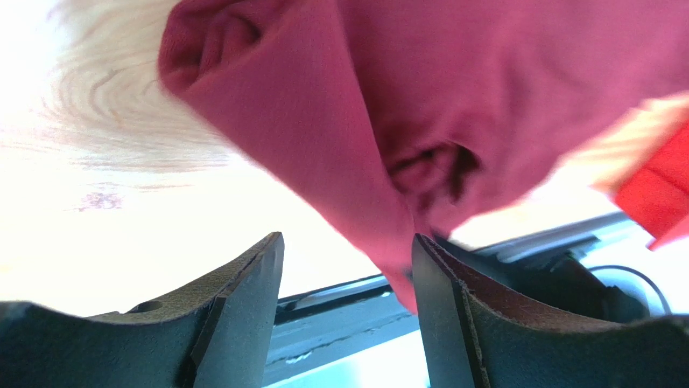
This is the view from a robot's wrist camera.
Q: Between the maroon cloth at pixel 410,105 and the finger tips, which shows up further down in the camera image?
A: The finger tips
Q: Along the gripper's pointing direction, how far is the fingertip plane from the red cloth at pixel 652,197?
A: 0.173 meters
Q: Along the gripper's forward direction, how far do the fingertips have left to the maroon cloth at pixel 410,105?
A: 0.074 meters
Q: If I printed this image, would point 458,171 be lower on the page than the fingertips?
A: No
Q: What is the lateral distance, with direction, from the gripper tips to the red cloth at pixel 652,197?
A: Right by 0.343 meters
